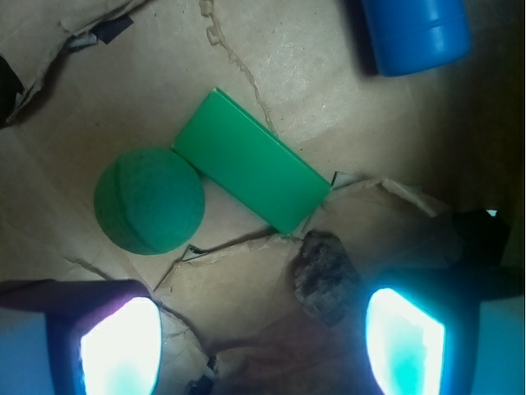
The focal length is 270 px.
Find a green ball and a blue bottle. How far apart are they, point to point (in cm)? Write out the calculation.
Green ball: pixel (149, 201), depth: about 8.5 cm
Blue bottle: pixel (415, 32), depth: about 8.4 cm
Difference across the image: about 10.3 cm
Depth difference = 8.5 - 8.4 = 0.1 cm
Total distance = sqrt(difference across the image^2 + depth difference^2) = sqrt(10.3^2 + 0.1^2) = 10.3 cm
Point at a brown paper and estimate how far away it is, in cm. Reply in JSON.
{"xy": [270, 57], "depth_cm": 10.7}
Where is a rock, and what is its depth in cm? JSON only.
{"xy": [327, 276], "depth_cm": 12.1}
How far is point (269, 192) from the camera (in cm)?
11.2
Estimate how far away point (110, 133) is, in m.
0.11
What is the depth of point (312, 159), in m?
0.12
